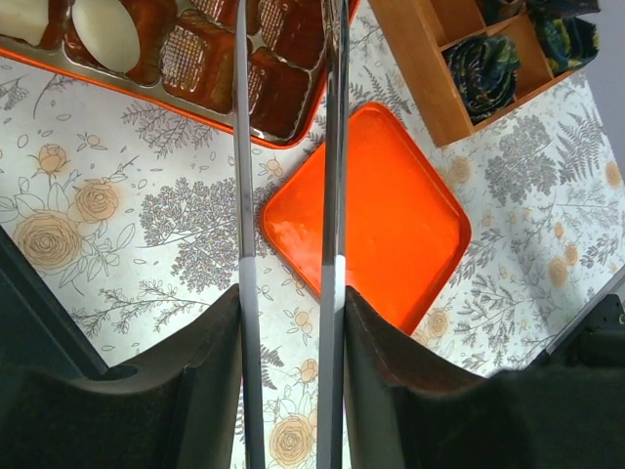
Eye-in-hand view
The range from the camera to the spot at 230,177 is 339 millimetres.
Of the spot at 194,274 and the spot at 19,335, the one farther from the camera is the spot at 194,274.
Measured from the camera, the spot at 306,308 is 359 millimetres away.
